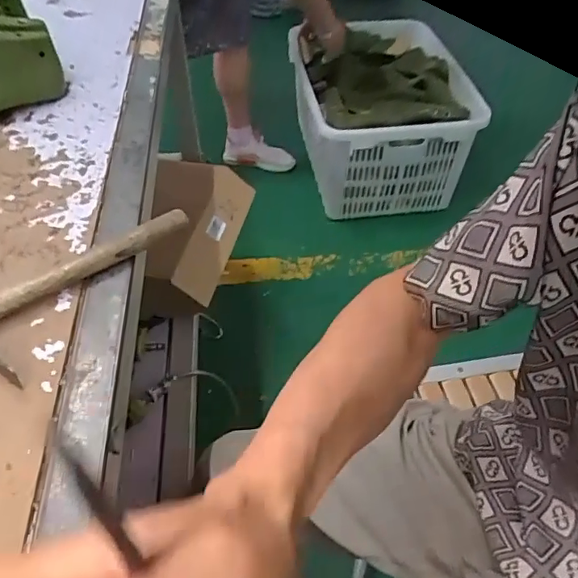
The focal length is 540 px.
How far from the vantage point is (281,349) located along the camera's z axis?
1.36m

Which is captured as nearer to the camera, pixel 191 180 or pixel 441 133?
pixel 191 180

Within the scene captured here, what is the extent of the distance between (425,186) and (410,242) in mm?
219

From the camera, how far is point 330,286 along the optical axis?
1.42 metres

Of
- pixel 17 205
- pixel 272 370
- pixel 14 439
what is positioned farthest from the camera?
pixel 272 370

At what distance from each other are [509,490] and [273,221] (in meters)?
1.21

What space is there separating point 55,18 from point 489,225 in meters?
0.94

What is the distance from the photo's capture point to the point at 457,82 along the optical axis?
1.39 metres

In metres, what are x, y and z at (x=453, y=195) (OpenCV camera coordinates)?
(0.468, -0.266, 1.532)

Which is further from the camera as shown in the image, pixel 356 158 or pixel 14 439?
pixel 356 158

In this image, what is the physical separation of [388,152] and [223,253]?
58.9 cm

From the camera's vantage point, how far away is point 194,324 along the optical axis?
92.5 centimetres

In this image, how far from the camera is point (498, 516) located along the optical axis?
1.425 ft

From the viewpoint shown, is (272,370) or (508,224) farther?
(272,370)

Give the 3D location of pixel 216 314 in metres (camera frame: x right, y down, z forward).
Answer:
(-0.181, 0.064, 1.348)

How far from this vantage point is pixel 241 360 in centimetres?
133.4

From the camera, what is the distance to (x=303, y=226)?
161.5 centimetres

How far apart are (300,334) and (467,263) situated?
1.06 metres

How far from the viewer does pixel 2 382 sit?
410 millimetres

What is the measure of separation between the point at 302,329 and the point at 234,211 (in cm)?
45.2

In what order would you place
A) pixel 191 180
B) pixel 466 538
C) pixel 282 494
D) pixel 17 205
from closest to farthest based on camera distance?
pixel 282 494 → pixel 466 538 → pixel 17 205 → pixel 191 180

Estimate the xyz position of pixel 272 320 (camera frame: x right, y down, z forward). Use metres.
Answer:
(-0.042, 0.079, 1.372)

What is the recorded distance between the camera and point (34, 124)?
0.65m
